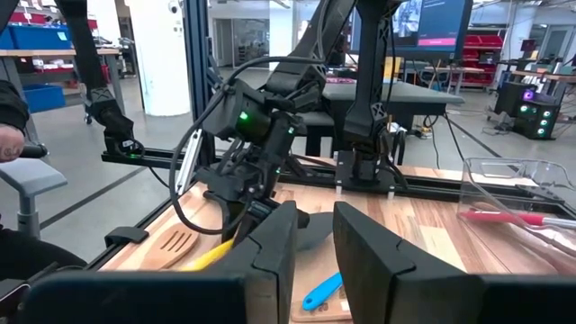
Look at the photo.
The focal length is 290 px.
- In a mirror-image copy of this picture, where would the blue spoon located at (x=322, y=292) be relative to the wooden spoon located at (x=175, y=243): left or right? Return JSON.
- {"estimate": "left"}
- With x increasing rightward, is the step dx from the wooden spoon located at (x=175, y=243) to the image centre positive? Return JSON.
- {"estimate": "yes"}
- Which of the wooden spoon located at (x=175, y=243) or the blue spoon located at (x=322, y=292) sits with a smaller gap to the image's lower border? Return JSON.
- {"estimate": "the blue spoon"}
